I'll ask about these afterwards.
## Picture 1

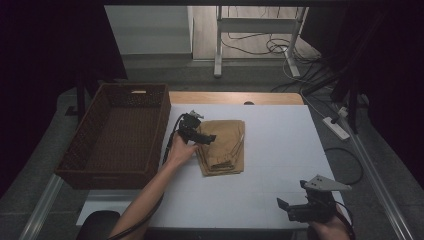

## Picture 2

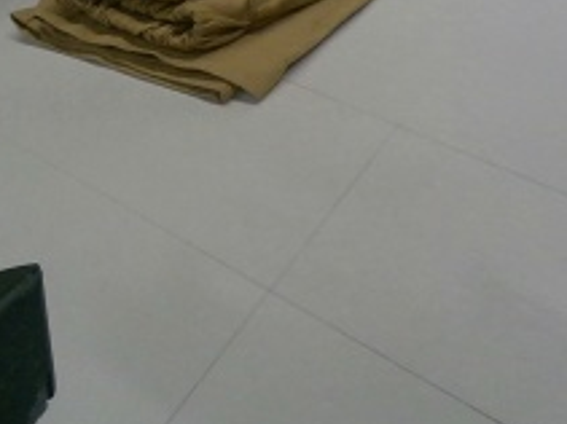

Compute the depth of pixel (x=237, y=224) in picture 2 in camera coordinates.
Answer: roughly 22.5 cm
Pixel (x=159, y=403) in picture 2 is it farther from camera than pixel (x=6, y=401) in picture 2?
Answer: yes
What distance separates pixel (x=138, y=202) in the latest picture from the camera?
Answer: roughly 23.4 cm
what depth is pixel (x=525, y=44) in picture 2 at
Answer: roughly 27.6 cm
